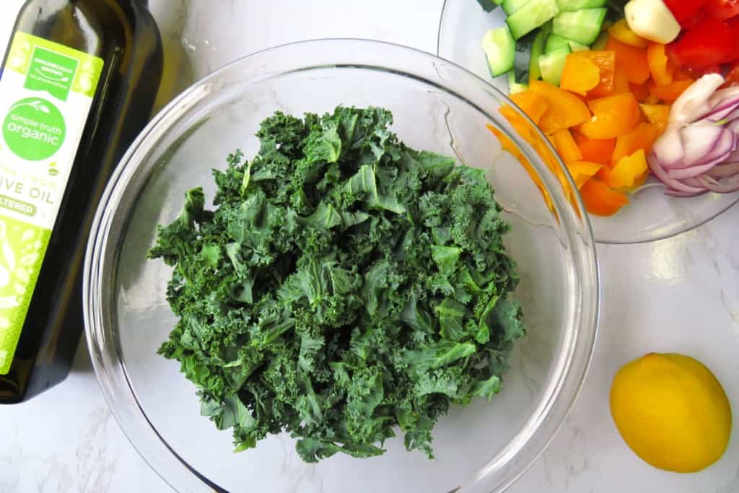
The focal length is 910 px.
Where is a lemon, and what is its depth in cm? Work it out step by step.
Pixel: (671, 411)
Opposite edges: (622, 367), (719, 457)
Apparent size = √((719 − 622)² + (457 − 367)²) = 132 px
Physical size ≈ 7.0 cm
Depth = focal length × physical size ÷ apparent size = 910 × 7.0 ÷ 132 = 48.3 cm
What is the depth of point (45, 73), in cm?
45.3
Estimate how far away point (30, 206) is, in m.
0.459
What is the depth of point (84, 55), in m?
0.454
